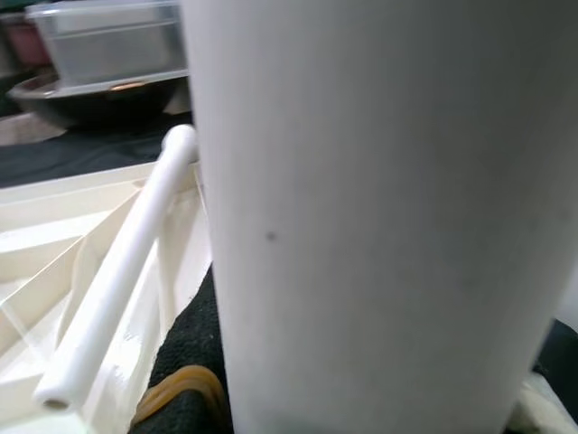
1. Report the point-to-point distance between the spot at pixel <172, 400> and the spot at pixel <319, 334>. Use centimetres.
2.7
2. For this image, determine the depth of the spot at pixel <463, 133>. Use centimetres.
4.3
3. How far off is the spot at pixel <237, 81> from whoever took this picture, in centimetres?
4.9
